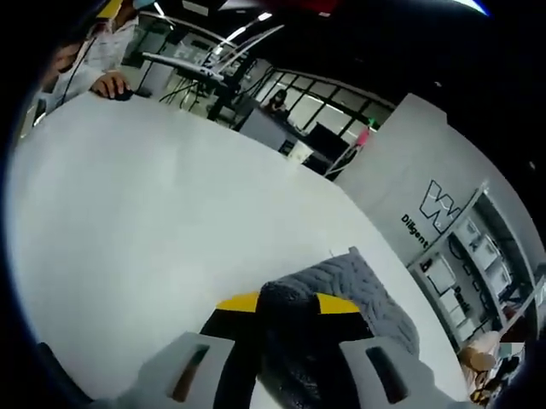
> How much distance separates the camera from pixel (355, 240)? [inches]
about 18.0 inches
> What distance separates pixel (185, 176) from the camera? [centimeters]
about 21.2 centimeters
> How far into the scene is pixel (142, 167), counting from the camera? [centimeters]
about 16.6 centimeters
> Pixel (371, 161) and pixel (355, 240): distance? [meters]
about 2.339 meters
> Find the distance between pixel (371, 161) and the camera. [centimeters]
about 234.9 centimeters
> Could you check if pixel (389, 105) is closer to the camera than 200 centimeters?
no
